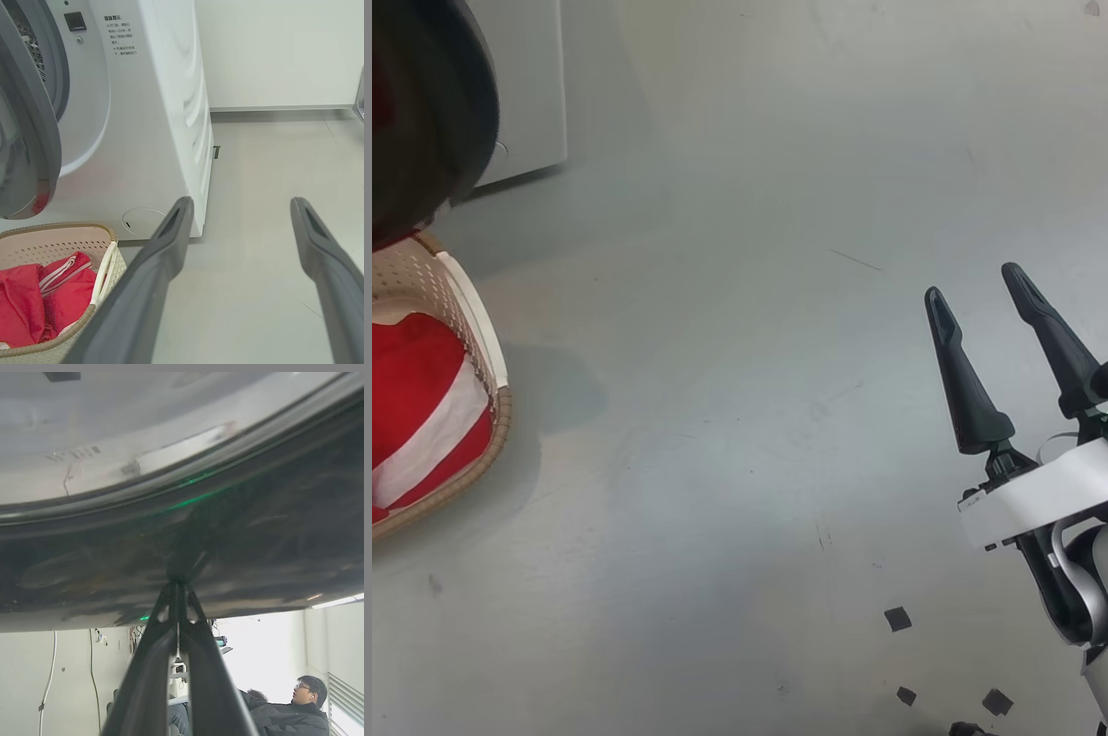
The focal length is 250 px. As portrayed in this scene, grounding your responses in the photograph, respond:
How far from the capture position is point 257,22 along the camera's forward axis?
731mm

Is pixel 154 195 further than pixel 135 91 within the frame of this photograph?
Yes

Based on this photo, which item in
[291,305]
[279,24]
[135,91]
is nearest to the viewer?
[135,91]

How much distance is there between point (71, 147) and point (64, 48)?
16.3 centimetres

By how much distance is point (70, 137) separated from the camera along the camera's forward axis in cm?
44.8

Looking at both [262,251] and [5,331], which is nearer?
[5,331]

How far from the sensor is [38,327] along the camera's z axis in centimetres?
44.6

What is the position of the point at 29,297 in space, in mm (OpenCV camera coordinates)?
(-246, 190, 452)

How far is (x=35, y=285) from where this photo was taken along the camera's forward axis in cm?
45.8

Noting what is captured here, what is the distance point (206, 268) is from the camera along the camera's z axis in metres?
0.537

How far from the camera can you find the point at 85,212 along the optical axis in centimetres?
55.0

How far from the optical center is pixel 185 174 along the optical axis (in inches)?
17.87

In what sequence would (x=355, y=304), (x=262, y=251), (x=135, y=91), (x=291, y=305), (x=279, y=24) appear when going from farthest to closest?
(x=279, y=24), (x=262, y=251), (x=291, y=305), (x=135, y=91), (x=355, y=304)

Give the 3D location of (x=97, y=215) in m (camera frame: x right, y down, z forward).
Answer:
(-0.168, 0.069, 0.550)

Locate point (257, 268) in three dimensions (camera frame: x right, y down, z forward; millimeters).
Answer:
(158, 184, 512)

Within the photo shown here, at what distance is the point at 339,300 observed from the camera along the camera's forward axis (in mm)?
58

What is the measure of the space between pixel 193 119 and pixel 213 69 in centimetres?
42.9

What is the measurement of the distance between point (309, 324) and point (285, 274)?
102 mm

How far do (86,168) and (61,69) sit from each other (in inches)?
6.36

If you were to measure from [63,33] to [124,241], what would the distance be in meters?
0.432

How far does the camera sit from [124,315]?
0.204ft

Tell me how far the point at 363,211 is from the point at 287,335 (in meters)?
0.372

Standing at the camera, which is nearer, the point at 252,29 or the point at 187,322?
the point at 187,322
